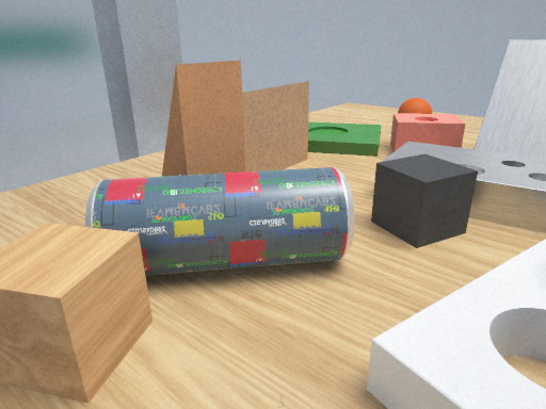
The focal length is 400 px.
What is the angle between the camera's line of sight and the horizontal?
23°

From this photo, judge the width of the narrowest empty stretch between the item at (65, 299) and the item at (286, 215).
1 centimetre

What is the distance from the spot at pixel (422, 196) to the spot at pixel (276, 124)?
17 centimetres

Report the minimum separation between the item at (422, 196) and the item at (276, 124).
12 centimetres

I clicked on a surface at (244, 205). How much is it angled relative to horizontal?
49°

